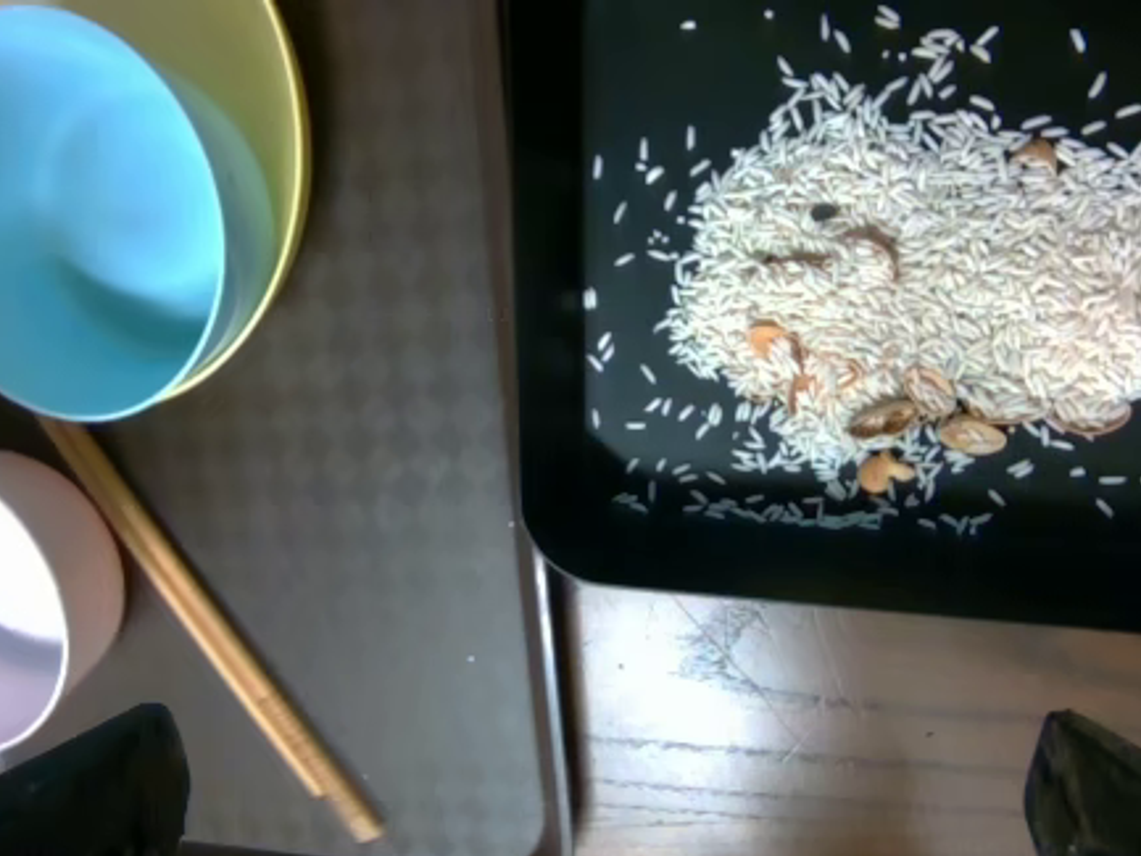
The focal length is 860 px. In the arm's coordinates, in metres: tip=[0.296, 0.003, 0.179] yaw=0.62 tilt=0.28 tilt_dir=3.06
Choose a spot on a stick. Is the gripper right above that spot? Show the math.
Stick: pixel (125, 514)
Going straight down, the gripper lands at: (725, 437)
Gap right in the image ≈ -0.231 m
Gap up in the image ≈ -0.043 m
Image right, in the arm's axes = (cos(yaw), sin(yaw)) = (cos(0.62), sin(0.62)) = (0.814, 0.581)
Image up, in the arm's axes = (-sin(yaw), cos(yaw)) = (-0.581, 0.814)
Move = gap right × image right + gap up × image up = -0.231 × (0.814, 0.581) + (-0.043) × (-0.581, 0.814) = (-0.163, -0.169) m
Goal = tip + move = (0.296, 0.003) + (-0.163, -0.169) = (0.133, -0.166) m
Length of the move = √((-0.163)² + (-0.169)²) = 0.235 m
Lined up (within 0.02 m)? 0.235 ≥ 0.02, so no
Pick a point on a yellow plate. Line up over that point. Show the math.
Yellow plate: pixel (214, 40)
Going straight down, the gripper lands at: (725, 437)
Gap right in the image ≈ -0.164 m
Gap up in the image ≈ 0.122 m
Image right, in the arm's axes = (cos(yaw), sin(yaw)) = (cos(0.62), sin(0.62)) = (0.814, 0.581)
Image up, in the arm's axes = (-sin(yaw), cos(yaw)) = (-0.581, 0.814)
Move = gap right × image right + gap up × image up = -0.164 × (0.814, 0.581) + 0.122 × (-0.581, 0.814) = (-0.204, 0.004) m
Goal = tip + move = (0.296, 0.003) + (-0.204, 0.004) = (0.092, 0.007) m
Length of the move = √((-0.204)² + 0.004²) = 0.204 m
Lined up already (within 0.02 m)? 0.204 ≥ 0.02, so no
